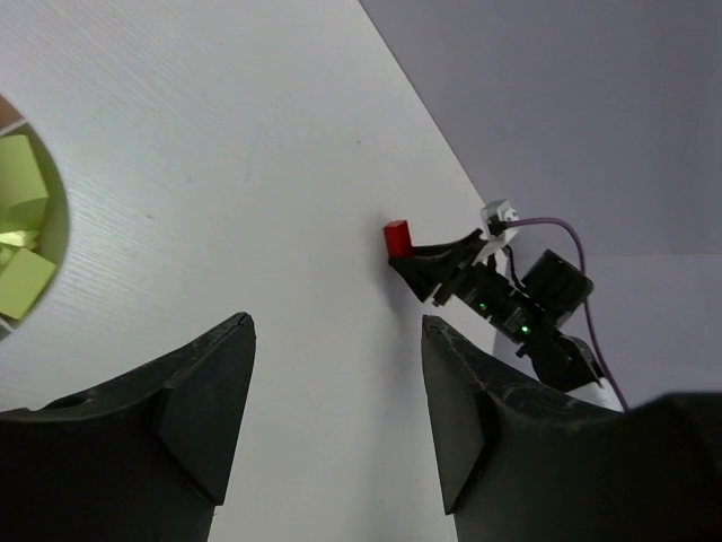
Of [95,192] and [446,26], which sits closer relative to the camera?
[95,192]

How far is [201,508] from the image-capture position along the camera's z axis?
99 mm

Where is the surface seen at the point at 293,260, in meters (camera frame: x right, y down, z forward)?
(-0.065, -0.017, 0.489)

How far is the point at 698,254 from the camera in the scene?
0.878 metres

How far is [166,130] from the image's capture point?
36.9cm

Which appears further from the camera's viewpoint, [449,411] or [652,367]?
[652,367]

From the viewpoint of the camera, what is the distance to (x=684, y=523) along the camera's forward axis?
0.118ft

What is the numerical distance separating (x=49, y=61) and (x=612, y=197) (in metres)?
0.836

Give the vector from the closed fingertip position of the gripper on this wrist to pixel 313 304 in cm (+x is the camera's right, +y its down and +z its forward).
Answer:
(-4.0, 1.7, 36.3)

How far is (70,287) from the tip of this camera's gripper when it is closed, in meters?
0.255

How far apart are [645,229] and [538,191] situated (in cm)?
22.8

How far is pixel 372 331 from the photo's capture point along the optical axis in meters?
0.608

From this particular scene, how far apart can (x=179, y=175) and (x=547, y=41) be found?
0.484 metres

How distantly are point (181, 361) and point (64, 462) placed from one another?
46 mm

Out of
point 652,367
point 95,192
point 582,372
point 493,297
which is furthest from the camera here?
point 652,367

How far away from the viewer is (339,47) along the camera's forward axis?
0.544m

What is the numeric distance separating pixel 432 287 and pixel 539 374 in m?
0.168

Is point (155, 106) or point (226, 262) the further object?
point (226, 262)

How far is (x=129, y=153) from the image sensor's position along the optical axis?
345 millimetres

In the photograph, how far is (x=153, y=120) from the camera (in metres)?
0.360

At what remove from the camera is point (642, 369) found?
2.796ft

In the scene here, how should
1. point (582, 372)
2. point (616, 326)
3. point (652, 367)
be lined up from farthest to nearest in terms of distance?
point (616, 326) → point (652, 367) → point (582, 372)

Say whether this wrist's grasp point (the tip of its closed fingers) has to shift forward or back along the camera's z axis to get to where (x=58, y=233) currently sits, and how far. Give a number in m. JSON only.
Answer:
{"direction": "forward", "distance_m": 0.080}

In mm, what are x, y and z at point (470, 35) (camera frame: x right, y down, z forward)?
(156, -316, 579)

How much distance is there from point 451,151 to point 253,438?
1.943 feet

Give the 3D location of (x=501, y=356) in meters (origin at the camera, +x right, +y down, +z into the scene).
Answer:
(0.337, 0.183, 1.001)

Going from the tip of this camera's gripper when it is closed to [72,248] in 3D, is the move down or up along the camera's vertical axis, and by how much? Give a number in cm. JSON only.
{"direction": "up", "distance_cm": 3.6}
